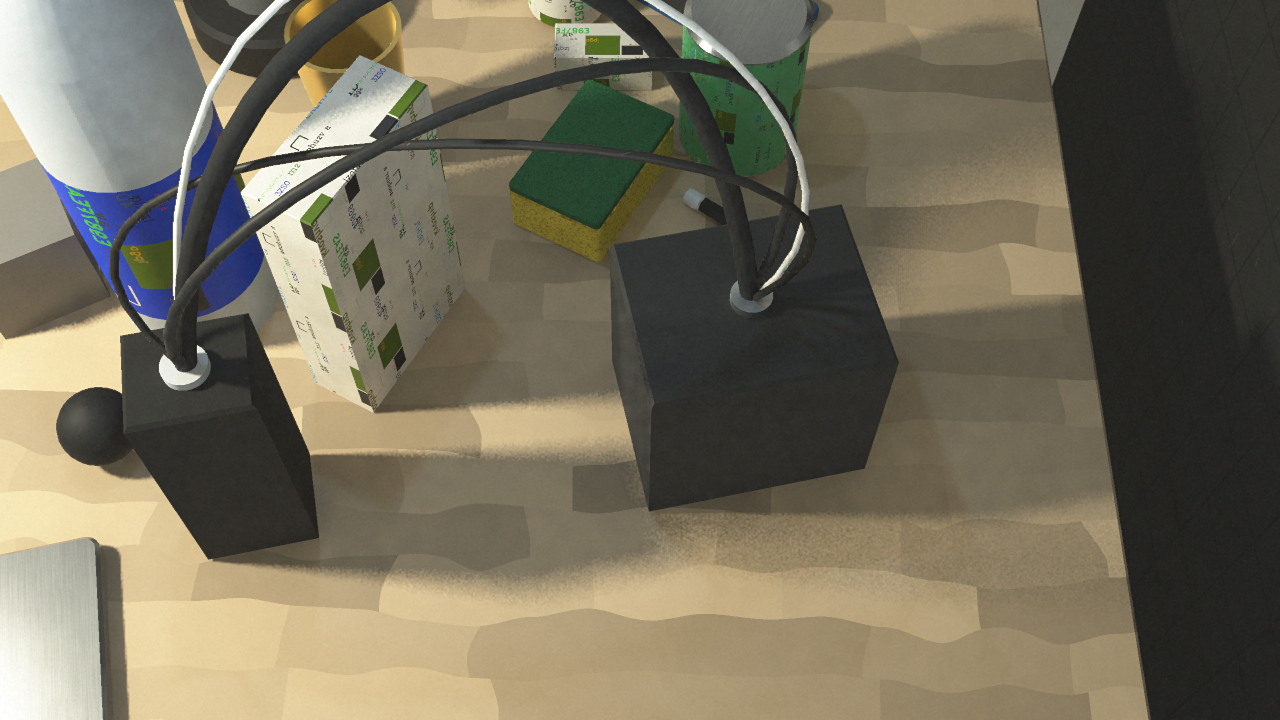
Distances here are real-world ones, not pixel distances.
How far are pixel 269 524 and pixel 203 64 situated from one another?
355mm

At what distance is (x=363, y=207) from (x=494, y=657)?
9.34 inches

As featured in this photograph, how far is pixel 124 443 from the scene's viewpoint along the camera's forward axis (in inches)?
29.61

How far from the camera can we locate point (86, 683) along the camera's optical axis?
0.699 meters

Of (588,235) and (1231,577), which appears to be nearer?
(588,235)

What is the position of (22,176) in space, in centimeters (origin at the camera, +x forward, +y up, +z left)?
(79.6, 10.4, 35.0)

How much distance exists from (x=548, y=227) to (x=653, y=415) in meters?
0.212

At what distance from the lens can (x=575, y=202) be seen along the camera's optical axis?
2.681 feet

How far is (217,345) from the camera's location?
0.640 metres

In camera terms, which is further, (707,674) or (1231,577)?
(1231,577)

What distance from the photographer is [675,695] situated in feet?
2.327

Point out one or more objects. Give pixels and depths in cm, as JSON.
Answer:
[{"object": "can", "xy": [768, 56], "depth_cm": 78.4}, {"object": "box", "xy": [362, 237], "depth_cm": 68.6}]

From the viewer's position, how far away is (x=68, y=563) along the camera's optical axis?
0.731 metres

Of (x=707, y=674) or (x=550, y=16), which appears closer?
(x=707, y=674)

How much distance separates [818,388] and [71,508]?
0.408 metres

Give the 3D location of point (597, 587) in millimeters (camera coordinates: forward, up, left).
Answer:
(738, -120, 22)

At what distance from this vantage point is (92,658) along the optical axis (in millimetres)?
705

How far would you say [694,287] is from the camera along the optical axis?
27.25 inches
